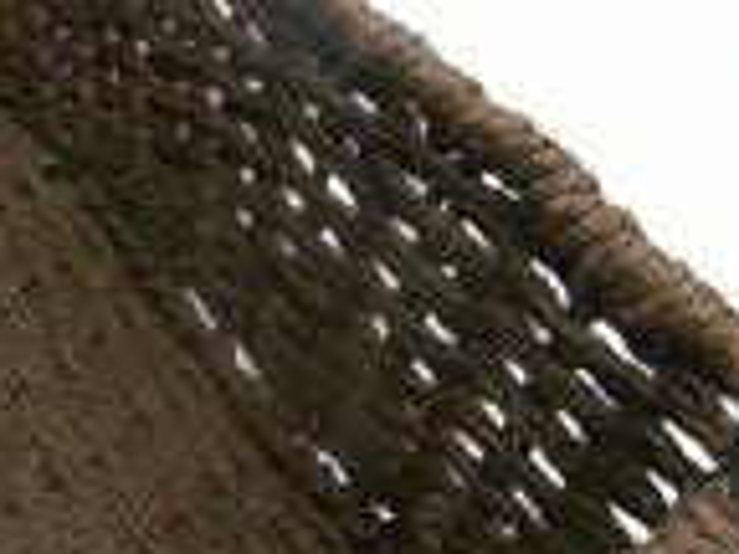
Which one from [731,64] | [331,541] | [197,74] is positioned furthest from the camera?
[731,64]

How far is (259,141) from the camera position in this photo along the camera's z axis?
8.37 inches

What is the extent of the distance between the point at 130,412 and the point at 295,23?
108 millimetres

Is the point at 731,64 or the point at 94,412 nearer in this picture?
the point at 94,412

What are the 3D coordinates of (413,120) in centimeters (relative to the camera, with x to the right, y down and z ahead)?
(0.6, -2.3, 17.5)

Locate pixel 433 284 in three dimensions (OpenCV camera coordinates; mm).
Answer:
(10, 2, 189)

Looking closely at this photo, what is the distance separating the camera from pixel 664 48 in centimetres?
38.4

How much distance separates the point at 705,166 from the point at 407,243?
0.18 metres

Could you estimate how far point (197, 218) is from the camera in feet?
0.81

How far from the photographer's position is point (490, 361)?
18.6 cm

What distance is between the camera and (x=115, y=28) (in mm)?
239

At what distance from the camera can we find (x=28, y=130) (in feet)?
1.00

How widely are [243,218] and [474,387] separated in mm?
66

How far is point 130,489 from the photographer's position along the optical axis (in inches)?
9.55

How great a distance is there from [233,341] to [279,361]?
19 millimetres

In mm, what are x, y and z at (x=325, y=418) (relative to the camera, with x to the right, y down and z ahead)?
(-10, 31, 238)

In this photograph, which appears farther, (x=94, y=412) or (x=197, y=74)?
(x=94, y=412)

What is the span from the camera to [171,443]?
253 millimetres

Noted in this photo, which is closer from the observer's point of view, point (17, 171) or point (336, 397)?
point (336, 397)

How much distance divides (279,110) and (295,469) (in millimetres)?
87

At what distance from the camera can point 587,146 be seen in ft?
1.14

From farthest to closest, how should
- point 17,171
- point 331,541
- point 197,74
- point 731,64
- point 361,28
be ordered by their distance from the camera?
point 731,64, point 17,171, point 331,541, point 197,74, point 361,28

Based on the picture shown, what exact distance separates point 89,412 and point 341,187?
9.3 centimetres
